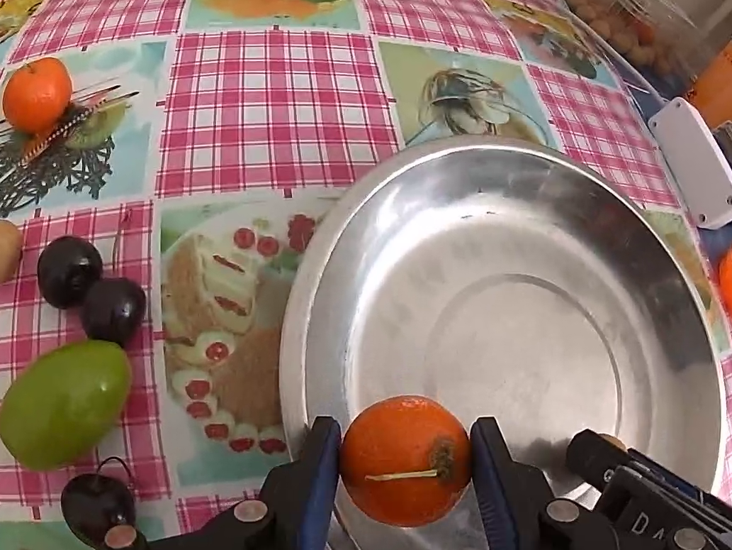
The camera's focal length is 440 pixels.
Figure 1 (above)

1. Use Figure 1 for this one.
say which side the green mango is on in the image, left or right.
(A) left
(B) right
(A) left
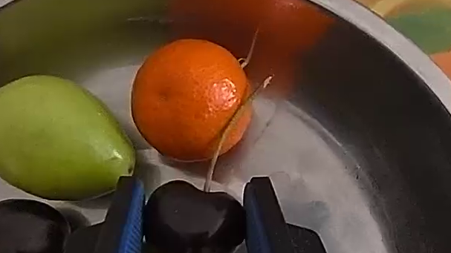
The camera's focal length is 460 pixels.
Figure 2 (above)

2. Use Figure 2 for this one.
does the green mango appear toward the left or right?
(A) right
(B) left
(B) left
